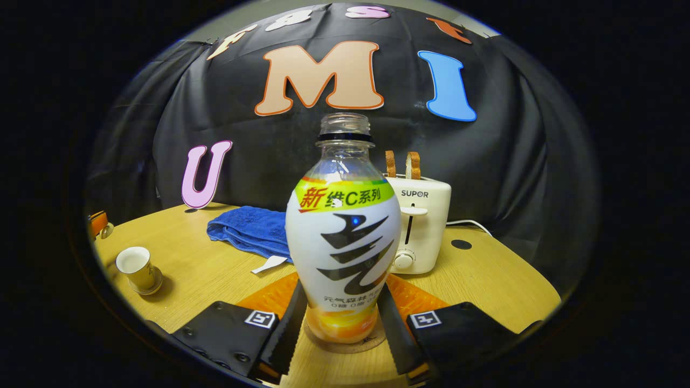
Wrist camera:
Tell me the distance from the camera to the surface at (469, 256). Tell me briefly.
The depth of the surface at (469, 256) is 28.5 cm.
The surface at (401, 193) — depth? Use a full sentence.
Looking through the camera, the surface at (401, 193) is about 21.4 cm away.
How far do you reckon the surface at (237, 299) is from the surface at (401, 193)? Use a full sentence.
Between the surface at (237, 299) and the surface at (401, 193), the distance is 27.4 cm.
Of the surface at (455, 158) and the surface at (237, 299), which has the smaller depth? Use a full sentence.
Looking at the surface at (455, 158) and the surface at (237, 299), what sits nearer the lens is the surface at (237, 299).
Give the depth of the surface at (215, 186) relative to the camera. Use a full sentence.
The camera is separated from the surface at (215, 186) by 54.6 cm.
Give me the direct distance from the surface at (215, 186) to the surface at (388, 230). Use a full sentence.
The vector from the surface at (215, 186) to the surface at (388, 230) has a length of 70.8 cm.
